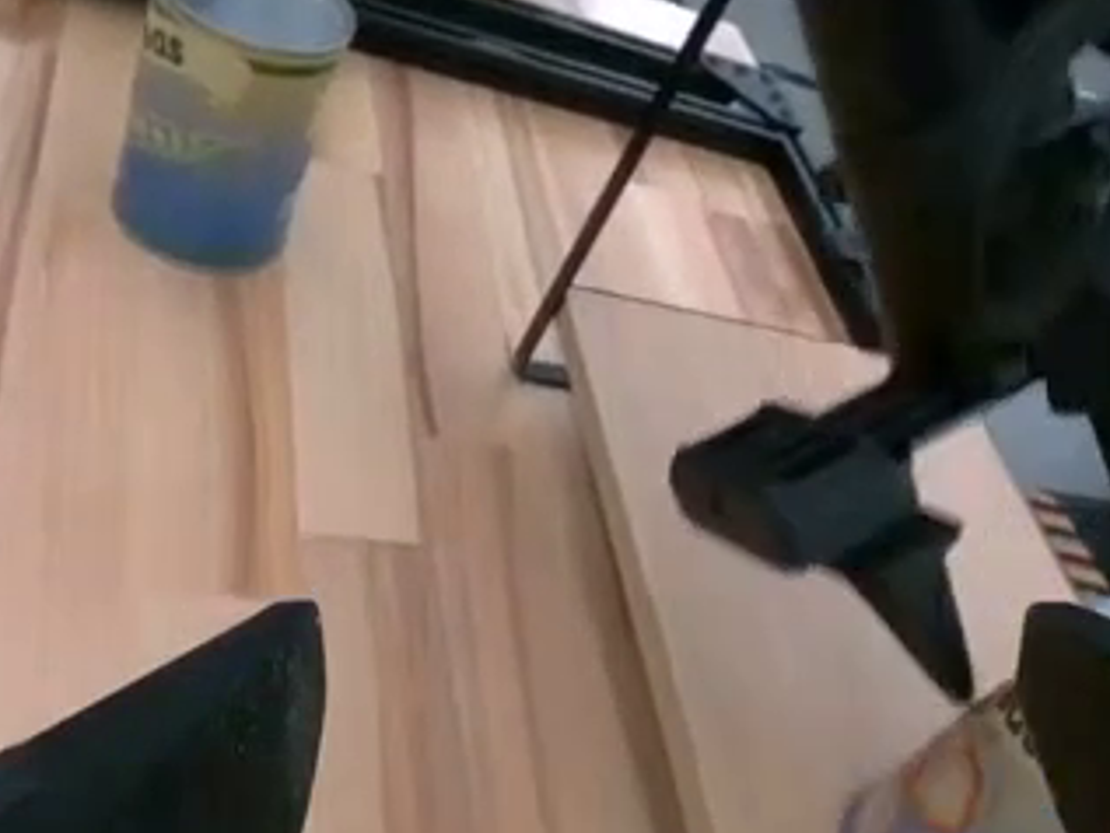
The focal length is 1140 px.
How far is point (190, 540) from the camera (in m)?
0.347
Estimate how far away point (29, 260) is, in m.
0.395
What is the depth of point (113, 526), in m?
0.340
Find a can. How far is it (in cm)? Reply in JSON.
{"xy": [246, 36], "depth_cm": 36.6}
